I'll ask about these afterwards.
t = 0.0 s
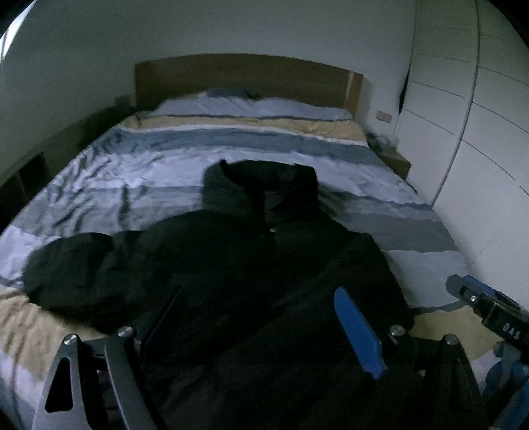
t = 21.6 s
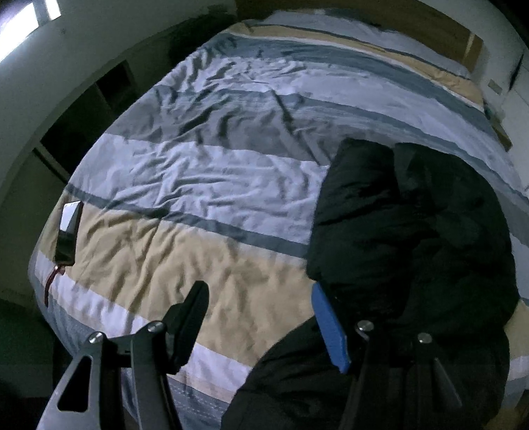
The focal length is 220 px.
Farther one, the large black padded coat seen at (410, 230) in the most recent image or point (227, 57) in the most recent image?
point (227, 57) in the most recent image
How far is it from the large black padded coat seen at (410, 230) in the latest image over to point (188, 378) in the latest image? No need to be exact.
0.42 m
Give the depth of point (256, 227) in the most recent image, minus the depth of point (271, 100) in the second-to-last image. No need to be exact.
-0.97 m
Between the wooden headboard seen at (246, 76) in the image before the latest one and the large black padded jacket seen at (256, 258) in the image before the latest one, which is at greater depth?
the wooden headboard
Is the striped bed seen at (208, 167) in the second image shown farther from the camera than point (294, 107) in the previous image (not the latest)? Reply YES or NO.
NO
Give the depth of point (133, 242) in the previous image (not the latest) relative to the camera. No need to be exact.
0.38 m
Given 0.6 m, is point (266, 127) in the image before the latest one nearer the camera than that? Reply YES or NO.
NO
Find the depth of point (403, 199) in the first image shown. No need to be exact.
0.71 m
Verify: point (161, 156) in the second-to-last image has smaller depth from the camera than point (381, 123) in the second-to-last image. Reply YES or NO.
YES
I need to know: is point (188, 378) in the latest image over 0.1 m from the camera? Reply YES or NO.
YES
